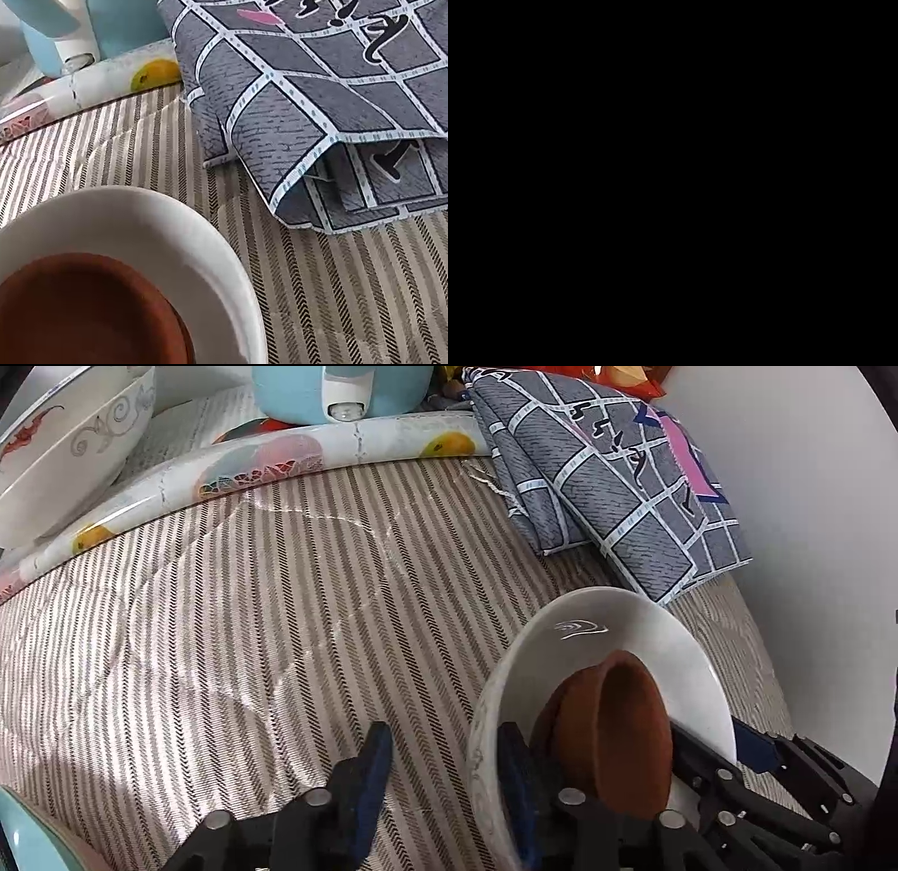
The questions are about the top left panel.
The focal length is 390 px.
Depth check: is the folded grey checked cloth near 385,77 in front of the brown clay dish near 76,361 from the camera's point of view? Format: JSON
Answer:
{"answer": false}
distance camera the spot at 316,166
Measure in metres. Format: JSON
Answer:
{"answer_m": 0.177}
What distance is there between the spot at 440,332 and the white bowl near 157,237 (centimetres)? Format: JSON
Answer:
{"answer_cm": 11.7}
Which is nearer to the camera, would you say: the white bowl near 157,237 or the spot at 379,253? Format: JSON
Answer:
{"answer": "white bowl near 157,237"}
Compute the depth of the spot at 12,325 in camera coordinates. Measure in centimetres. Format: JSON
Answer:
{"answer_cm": 10.7}
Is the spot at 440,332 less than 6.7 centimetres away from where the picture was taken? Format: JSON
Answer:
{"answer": false}
